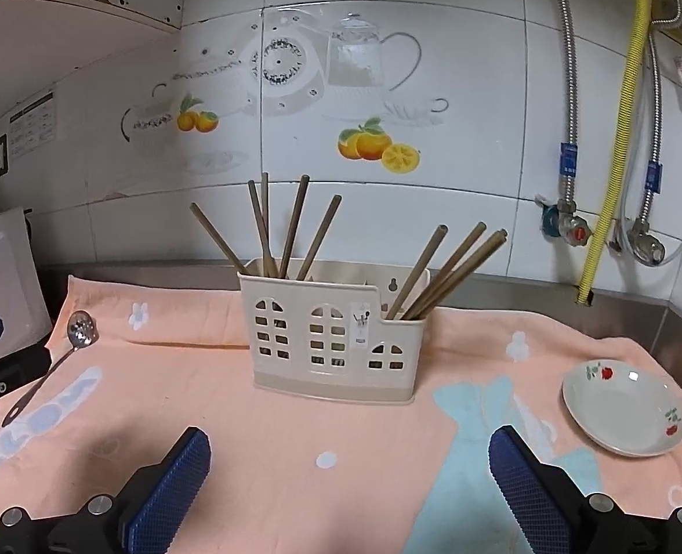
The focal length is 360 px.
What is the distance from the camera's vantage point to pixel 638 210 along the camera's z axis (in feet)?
1.174

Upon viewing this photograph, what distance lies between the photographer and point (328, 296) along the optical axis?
34.0cm

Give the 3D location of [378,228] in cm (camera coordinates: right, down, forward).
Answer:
(4.7, -6.2, 45.4)

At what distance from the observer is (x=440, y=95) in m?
0.384

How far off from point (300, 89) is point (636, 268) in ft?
1.763

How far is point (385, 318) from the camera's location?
13.65 inches

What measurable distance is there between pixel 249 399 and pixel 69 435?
23.4 cm

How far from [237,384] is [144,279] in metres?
0.236

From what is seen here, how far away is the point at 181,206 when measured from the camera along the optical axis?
47.7 cm

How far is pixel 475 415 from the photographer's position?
359 mm

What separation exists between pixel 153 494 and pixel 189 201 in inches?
18.46

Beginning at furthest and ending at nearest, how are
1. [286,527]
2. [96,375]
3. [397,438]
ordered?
[96,375]
[397,438]
[286,527]

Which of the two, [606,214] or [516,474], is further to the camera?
[606,214]

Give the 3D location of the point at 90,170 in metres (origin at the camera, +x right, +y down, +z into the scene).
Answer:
(-0.412, -0.194, 0.470)

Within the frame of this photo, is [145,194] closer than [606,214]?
No

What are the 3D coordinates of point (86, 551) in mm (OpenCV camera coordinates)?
(-52, 52, 41)

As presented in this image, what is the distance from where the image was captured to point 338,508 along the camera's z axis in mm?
252

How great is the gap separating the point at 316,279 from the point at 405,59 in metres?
0.292

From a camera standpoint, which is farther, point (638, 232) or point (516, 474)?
point (638, 232)

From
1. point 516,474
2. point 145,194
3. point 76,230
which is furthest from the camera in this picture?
point 76,230

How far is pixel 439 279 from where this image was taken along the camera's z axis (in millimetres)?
314

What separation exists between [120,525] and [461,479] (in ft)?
1.002

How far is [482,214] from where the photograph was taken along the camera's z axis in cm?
42.7
